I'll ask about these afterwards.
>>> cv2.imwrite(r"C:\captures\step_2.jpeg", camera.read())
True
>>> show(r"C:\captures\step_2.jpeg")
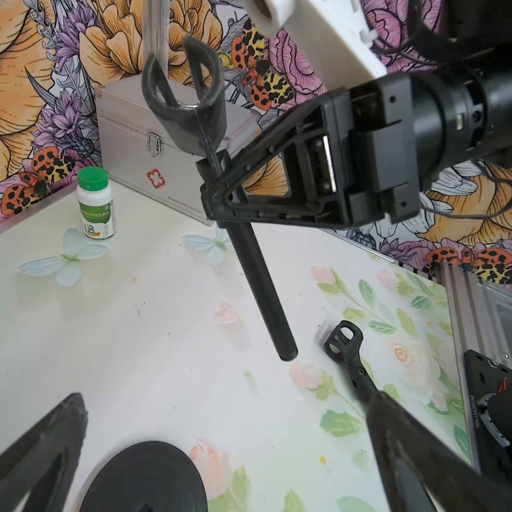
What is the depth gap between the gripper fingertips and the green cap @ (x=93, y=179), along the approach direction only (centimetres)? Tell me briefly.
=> 34.7 cm from the fingertips.
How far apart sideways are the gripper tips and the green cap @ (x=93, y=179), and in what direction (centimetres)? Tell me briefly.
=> That's 19.5 cm to the left.
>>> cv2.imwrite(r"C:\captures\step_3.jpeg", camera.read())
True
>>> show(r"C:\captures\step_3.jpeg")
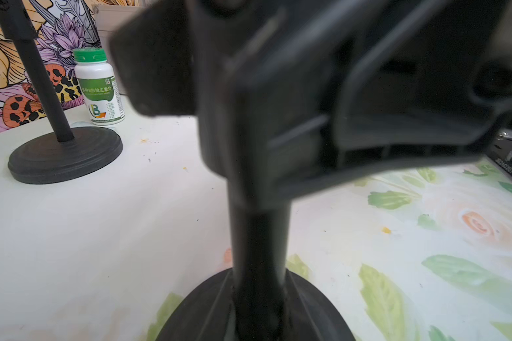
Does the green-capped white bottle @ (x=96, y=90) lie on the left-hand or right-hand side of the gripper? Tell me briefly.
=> Easy: left.
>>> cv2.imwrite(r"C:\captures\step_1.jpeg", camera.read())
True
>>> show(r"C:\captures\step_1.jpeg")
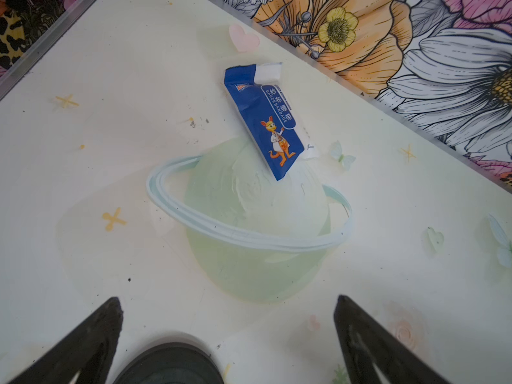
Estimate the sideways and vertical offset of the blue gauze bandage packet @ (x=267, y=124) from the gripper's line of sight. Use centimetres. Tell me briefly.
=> 4.6 cm to the right and 3.0 cm up should do it.
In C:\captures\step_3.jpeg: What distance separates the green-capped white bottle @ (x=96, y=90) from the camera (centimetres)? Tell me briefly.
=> I'd estimate 34.9 cm.
